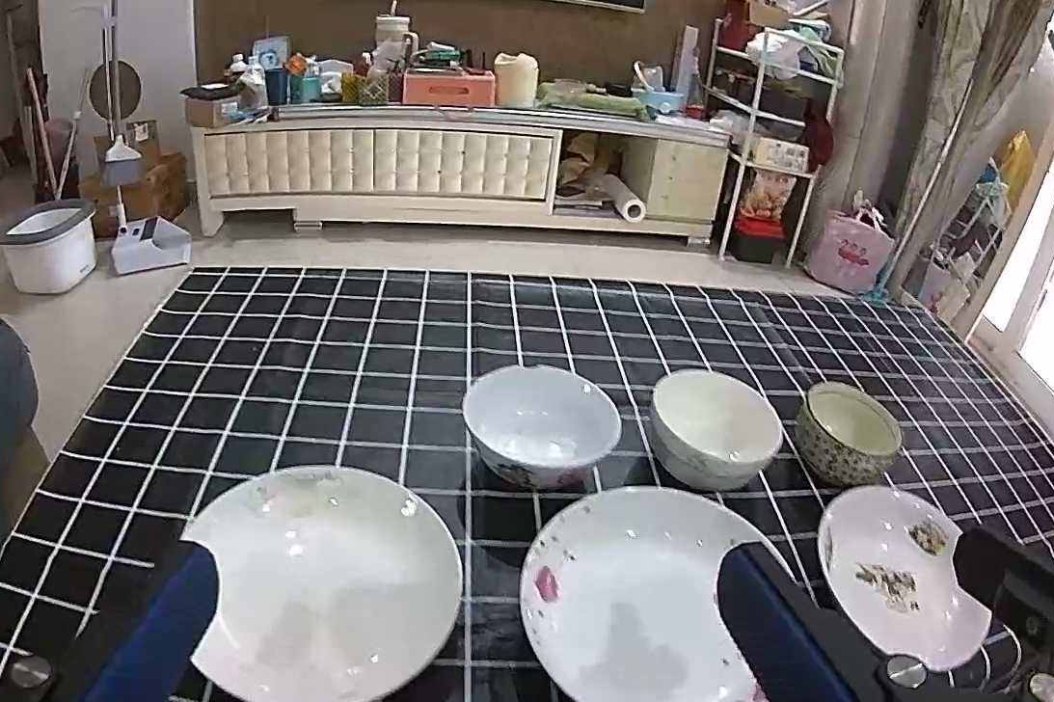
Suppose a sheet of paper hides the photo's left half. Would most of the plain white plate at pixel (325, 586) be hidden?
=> yes
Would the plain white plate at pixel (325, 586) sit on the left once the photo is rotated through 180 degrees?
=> no
